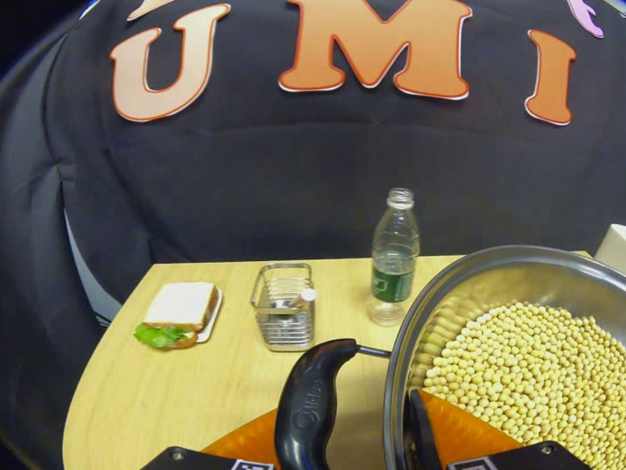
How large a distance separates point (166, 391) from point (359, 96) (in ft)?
2.060

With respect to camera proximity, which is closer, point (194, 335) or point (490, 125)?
point (194, 335)

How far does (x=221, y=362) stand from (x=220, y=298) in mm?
149

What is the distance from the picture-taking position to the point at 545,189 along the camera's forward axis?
19.69 inches

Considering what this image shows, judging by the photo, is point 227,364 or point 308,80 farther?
point 308,80

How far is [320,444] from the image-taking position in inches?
2.99

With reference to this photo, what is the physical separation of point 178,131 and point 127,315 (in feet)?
1.418

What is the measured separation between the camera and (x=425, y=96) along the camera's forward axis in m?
0.454

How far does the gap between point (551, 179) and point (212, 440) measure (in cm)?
84.7

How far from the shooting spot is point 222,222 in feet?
2.125

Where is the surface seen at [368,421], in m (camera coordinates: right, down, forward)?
(0.054, 0.236, 0.248)

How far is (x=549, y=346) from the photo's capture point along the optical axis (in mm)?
145

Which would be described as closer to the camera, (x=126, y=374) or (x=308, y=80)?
(x=126, y=374)

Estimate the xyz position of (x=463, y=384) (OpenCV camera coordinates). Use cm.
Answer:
(9.4, 10.8, 13.7)

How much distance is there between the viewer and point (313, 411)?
0.088 m

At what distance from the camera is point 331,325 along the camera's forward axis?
0.410 metres

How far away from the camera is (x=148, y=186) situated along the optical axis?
2.010ft
